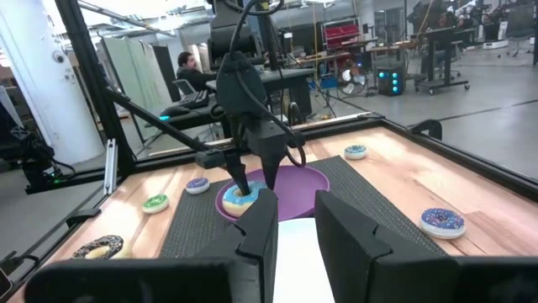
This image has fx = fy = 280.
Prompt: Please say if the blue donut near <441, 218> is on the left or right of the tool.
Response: Should be right.

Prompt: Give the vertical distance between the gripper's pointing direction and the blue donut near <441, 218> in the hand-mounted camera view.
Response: 5.6 in down relative to the gripper axis.

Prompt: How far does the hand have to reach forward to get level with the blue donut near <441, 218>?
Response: 8.0 in or so.

